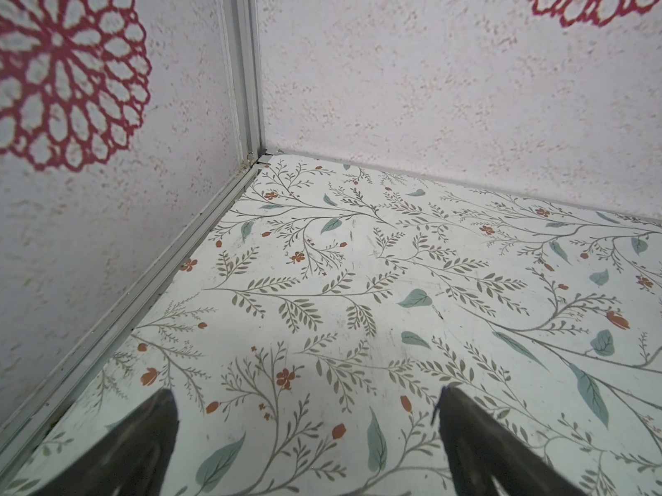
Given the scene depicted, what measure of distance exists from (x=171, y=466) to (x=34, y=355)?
0.523ft

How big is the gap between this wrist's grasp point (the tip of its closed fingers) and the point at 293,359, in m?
0.119

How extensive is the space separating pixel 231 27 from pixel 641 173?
560 mm

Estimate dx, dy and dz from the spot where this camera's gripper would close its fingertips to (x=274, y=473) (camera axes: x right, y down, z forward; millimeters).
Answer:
(-25, 73, 67)

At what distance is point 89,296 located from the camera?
244 millimetres

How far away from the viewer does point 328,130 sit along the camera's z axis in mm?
439

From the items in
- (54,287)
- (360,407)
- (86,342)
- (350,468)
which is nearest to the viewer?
(350,468)

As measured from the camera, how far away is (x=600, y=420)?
20.1cm

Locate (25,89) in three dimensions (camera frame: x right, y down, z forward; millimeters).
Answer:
(-207, -101, 171)

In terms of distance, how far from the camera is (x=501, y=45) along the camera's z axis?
1.103 ft

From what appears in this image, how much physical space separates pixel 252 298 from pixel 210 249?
76mm

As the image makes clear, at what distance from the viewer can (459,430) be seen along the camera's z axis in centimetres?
8.6

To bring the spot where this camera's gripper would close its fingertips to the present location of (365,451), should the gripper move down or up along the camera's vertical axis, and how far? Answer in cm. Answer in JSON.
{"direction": "down", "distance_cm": 6.7}

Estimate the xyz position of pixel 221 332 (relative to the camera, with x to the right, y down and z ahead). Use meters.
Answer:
(-0.088, 0.063, 0.217)

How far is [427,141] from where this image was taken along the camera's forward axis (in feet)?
1.369

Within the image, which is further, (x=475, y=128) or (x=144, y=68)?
(x=475, y=128)

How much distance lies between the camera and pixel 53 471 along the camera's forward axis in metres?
0.148

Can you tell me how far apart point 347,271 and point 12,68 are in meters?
0.279

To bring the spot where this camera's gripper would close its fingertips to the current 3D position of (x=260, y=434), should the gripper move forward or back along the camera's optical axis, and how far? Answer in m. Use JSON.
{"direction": "forward", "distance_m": 0.079}

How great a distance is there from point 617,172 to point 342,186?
36.2 centimetres

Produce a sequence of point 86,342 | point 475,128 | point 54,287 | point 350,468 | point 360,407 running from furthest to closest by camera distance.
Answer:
point 475,128
point 86,342
point 54,287
point 360,407
point 350,468

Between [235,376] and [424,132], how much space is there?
0.383 metres

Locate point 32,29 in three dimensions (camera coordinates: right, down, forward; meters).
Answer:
(-0.199, -0.137, 0.169)

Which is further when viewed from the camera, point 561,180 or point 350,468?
point 561,180

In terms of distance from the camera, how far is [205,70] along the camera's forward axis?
339 millimetres

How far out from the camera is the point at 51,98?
187mm
